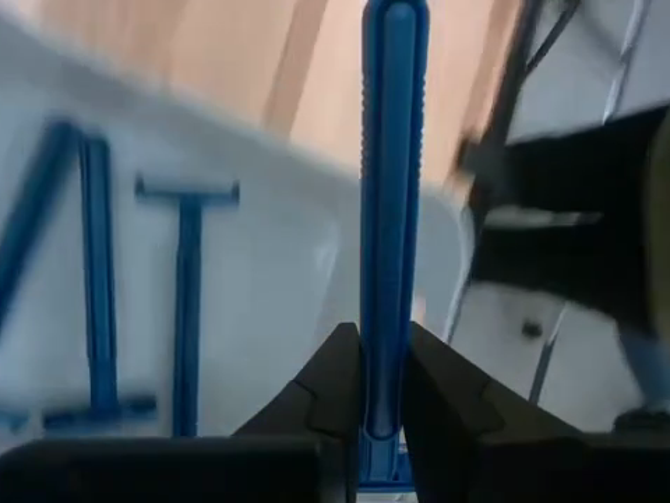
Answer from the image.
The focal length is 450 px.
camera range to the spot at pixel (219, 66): 0.20 metres
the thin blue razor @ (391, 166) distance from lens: 0.07 metres
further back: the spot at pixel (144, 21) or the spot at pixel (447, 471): the spot at pixel (144, 21)
